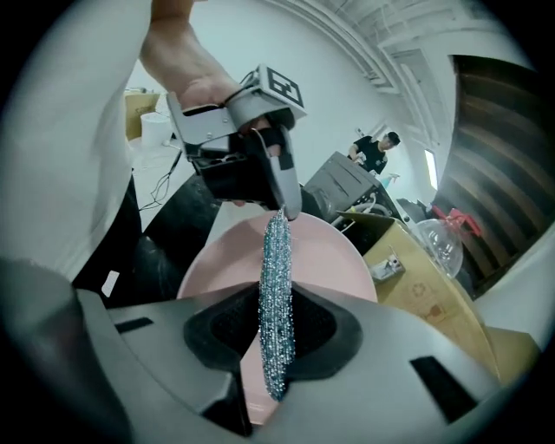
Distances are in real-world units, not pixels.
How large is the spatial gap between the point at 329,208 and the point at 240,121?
737 millimetres

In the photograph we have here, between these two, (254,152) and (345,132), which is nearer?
(254,152)

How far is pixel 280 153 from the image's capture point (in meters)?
0.131

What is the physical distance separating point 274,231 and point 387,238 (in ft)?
1.260

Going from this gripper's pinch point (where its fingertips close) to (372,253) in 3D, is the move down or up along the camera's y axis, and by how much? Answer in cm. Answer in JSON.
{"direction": "down", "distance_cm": 5.6}

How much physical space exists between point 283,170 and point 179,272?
0.177 m

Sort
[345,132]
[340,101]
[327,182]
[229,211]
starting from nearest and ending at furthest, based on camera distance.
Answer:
[229,211], [327,182], [340,101], [345,132]

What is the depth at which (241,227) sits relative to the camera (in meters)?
0.137

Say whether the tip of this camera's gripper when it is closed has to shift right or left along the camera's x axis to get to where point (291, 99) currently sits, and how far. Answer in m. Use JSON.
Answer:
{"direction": "right", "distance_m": 0.022}

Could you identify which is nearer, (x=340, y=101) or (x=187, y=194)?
(x=187, y=194)

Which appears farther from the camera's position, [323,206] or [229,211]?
[323,206]

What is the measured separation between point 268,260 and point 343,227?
2.269 ft

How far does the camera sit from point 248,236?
0.484 feet

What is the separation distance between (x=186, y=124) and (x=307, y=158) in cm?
230.2

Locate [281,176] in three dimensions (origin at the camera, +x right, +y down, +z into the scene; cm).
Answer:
(0.3, -4.3, 13.4)

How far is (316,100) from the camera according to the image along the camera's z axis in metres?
1.520

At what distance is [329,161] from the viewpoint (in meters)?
0.932

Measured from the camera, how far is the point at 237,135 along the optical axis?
4.70 inches

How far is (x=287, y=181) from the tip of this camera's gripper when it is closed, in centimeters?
9.9

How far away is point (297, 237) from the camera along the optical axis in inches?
7.31

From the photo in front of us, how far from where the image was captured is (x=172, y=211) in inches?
7.05

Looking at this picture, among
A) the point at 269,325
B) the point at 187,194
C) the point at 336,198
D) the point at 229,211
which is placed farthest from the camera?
the point at 336,198

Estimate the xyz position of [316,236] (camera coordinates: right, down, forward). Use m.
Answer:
(0.057, 0.028, 0.189)

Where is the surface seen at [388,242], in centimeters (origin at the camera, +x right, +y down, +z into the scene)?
(31.1, 7.0, 30.4)

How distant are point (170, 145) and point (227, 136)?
242.1 centimetres

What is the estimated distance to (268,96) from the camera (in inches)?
3.91

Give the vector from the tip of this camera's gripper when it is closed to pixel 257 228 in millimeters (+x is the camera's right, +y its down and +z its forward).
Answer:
(-17, -40, 46)
